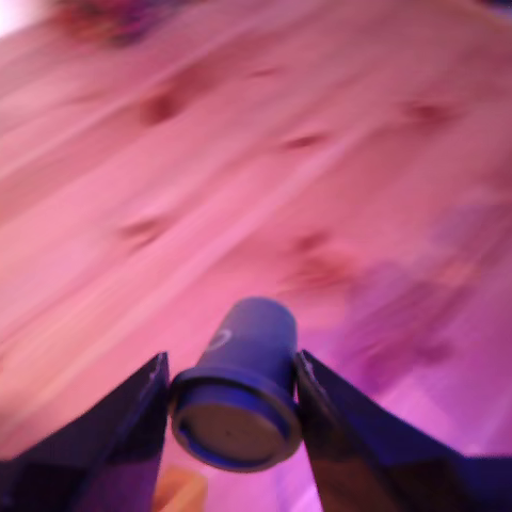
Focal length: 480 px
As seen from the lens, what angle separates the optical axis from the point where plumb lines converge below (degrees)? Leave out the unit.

35

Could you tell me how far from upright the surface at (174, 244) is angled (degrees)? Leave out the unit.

90

